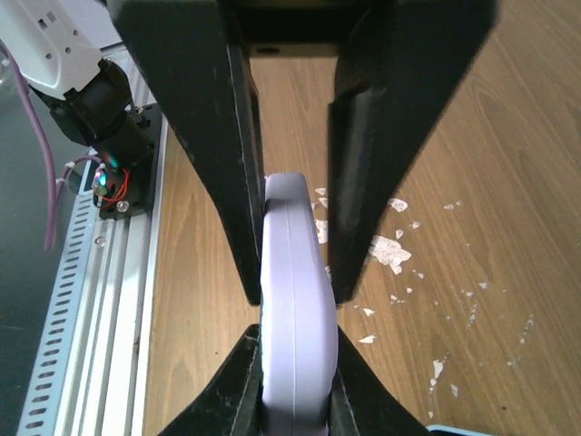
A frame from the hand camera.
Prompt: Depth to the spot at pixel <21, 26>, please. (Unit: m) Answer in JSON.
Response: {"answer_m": 0.300}

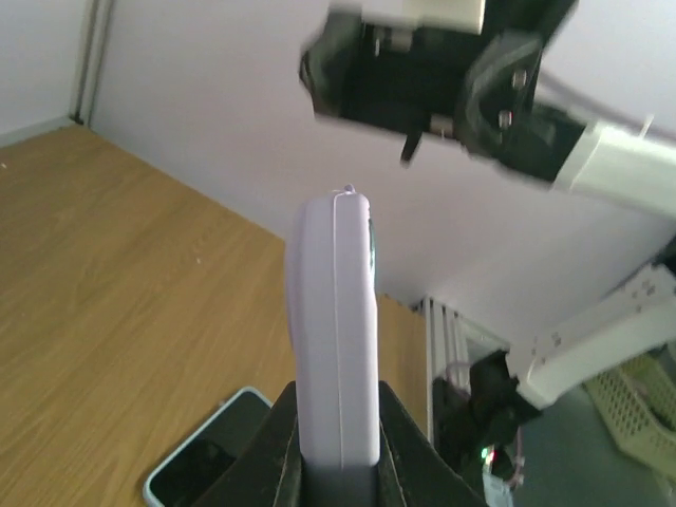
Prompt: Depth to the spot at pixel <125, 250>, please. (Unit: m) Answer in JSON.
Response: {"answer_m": 0.539}

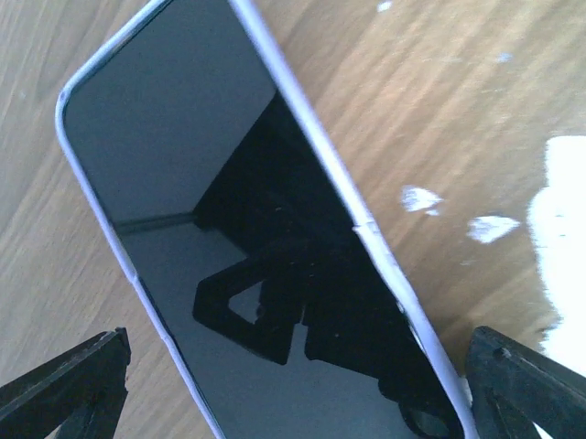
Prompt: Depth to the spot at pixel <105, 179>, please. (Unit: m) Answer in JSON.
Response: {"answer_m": 0.128}

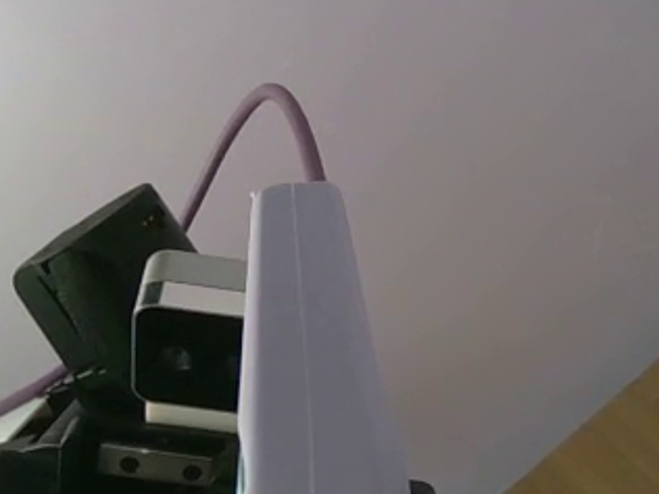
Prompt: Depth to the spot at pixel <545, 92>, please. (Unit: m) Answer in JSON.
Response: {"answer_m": 0.806}

